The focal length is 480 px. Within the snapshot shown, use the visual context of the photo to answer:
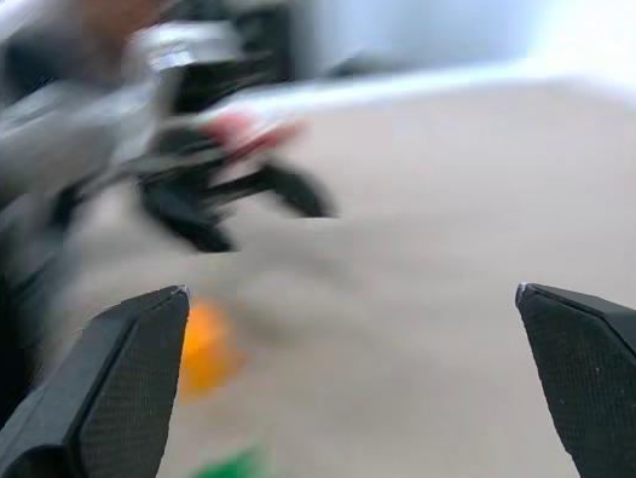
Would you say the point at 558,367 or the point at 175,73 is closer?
the point at 558,367

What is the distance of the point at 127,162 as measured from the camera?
0.302 meters

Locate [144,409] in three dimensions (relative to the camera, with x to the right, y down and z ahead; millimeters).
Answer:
(-28, 27, 75)

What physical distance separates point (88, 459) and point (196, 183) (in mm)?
241

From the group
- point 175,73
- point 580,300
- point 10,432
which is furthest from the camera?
point 175,73

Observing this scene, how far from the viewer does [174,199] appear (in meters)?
0.273

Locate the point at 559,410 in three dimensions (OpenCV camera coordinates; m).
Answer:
(0.044, 0.031, 0.087)

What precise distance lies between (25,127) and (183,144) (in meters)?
0.116

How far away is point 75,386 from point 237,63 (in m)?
0.285

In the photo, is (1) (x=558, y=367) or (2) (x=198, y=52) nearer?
(1) (x=558, y=367)

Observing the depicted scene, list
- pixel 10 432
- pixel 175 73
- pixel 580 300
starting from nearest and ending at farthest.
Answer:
1. pixel 10 432
2. pixel 580 300
3. pixel 175 73

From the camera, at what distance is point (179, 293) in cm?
9.6

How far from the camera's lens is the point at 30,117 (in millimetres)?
313

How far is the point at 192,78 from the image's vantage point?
0.303 metres

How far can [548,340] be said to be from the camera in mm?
90

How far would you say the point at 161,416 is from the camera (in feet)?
0.272

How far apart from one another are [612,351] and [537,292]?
0.023 m

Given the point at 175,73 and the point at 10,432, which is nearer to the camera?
the point at 10,432

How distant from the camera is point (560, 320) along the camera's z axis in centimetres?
8.7

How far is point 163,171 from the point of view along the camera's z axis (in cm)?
28.1

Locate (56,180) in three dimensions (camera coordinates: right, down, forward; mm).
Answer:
(-183, -41, 330)

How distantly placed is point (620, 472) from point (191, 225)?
8.83 inches
